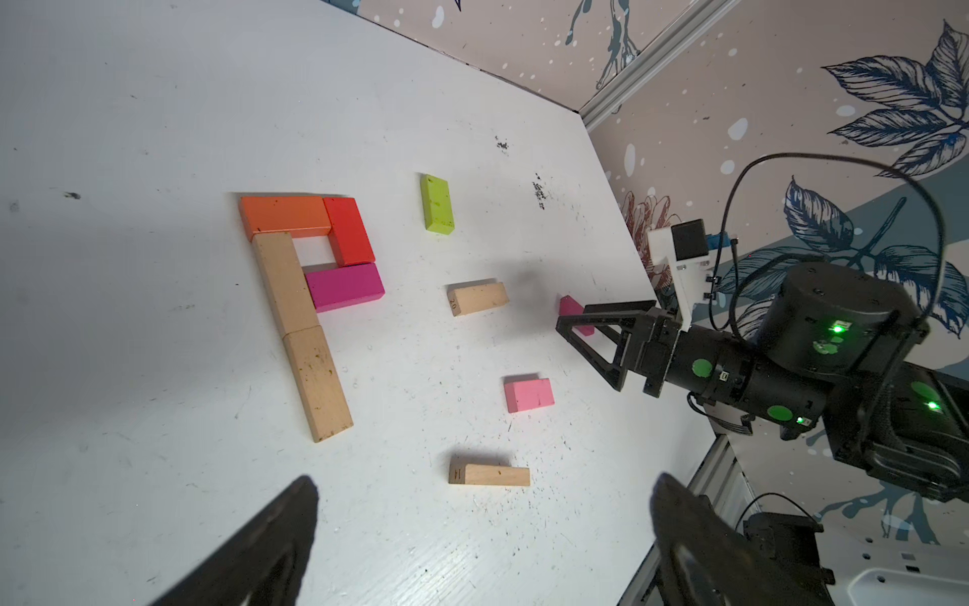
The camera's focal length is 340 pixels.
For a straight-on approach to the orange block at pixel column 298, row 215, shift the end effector 150 mm to the left and 18 mm up.
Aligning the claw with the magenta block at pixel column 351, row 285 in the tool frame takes 110 mm to the left and 33 mm down.
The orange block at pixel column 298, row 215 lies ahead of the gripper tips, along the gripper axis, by 212 mm.
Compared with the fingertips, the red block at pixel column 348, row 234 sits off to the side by 118 mm to the left.
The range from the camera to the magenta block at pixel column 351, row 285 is 286 mm.
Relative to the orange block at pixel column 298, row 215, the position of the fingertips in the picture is lower.
